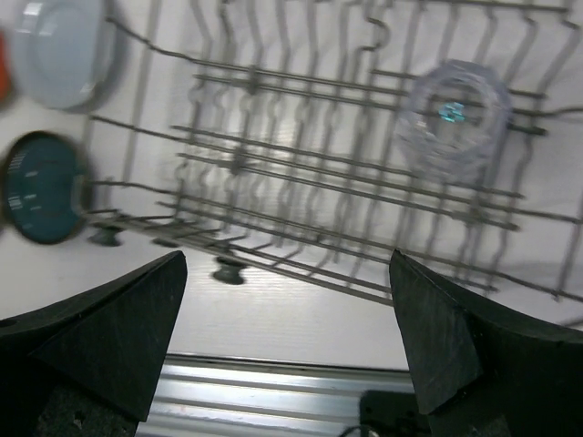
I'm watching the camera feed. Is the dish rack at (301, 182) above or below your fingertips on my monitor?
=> In the image, the dish rack at (301, 182) is above the fingertips.
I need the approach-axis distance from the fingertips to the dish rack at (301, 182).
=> Around 17.2 centimetres to go.
